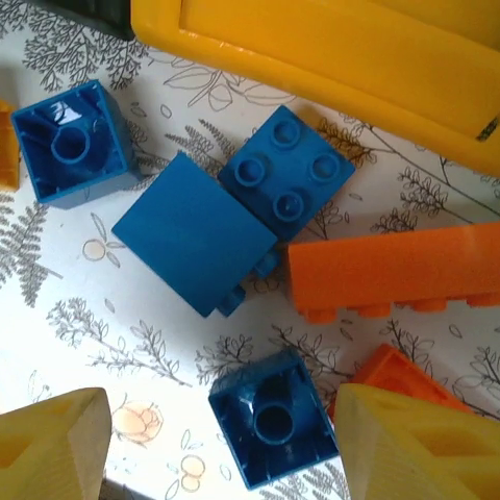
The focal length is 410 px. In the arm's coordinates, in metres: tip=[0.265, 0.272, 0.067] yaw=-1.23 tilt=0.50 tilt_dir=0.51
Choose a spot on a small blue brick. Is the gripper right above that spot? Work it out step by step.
Small blue brick: pixel (272, 418)
Going straight down, the gripper lands at: (234, 356)
Gap right in the picture ≈ 0.012 m
Gap up in the picture ≈ -0.015 m
Picture right, in the arm's axes = (cos(yaw), sin(yaw)) = (cos(-1.23), sin(-1.23)) = (0.334, -0.942)
Picture up, in the arm's axes = (-sin(yaw), cos(yaw)) = (0.942, 0.334)
Move = gap right × picture right + gap up × picture up = 0.012 × (0.334, -0.942) + (-0.015) × (0.942, 0.334) = (-0.010, -0.016) m
Goal = tip + move = (0.265, 0.272) + (-0.010, -0.016) = (0.255, 0.256) m
Distance to move = √((-0.010)² + (-0.016)²) = 0.019 m
Lined up (within 0.02 m)? 0.019 < 0.02, so yes
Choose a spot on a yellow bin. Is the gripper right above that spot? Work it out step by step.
Yellow bin: pixel (329, 63)
Going straight down, the gripper lands at: (234, 356)
Gap right in the picture ≈ 0.029 m
Gap up in the picture ≈ 0.086 m
Picture right, in the arm's axes = (cos(yaw), sin(yaw)) = (cos(-1.23), sin(-1.23)) = (0.334, -0.942)
Picture up, in the arm's axes = (-sin(yaw), cos(yaw)) = (0.942, 0.334)
Move = gap right × picture right + gap up × picture up = 0.029 × (0.334, -0.942) + 0.086 × (0.942, 0.334) = (0.091, 0.001) m
Goal = tip + move = (0.265, 0.272) + (0.091, 0.001) = (0.356, 0.273) m
Distance to move = √(0.091² + 0.001²) = 0.091 m
Lined up (within 0.02 m)? 0.091 ≥ 0.02, so no
